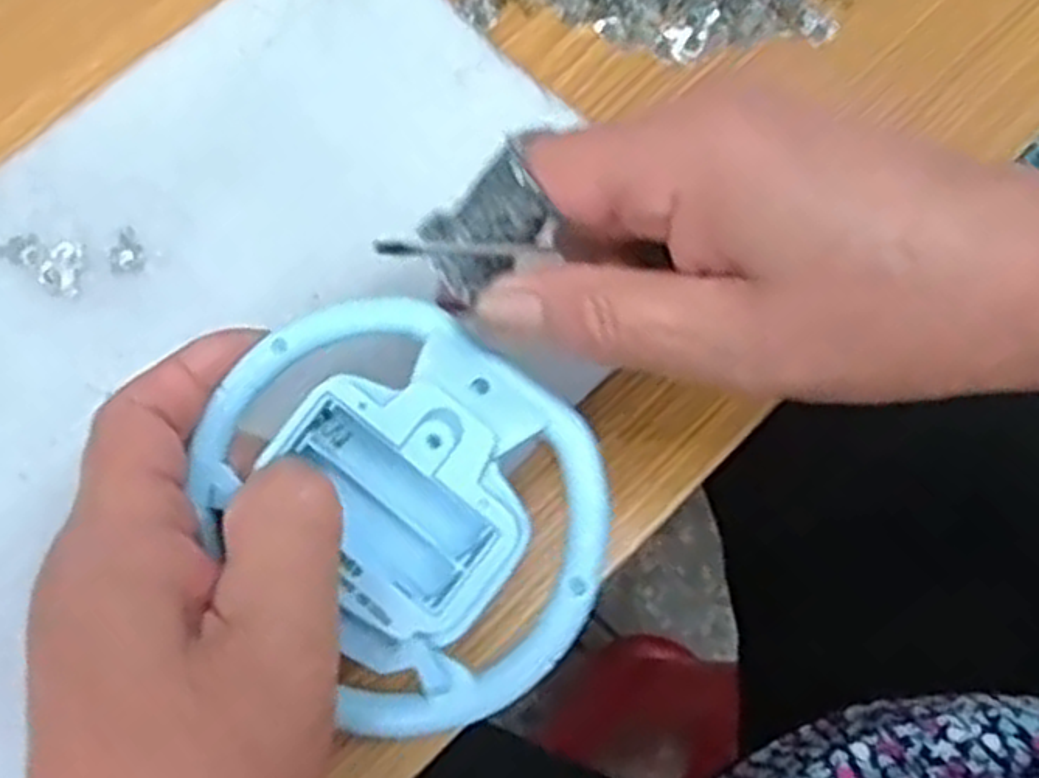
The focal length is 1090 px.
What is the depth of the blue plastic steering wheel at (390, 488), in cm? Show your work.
Opposite edges: (275, 329), (537, 684)
Physical span: about 10.7 cm
Span in pixels = sqrt((537 - 275)^2 + (684 - 329)^2) = 441 px
Distance = focal length * physical span / span in pixels = 1090 * 10.7 / 441 = 26.4 cm
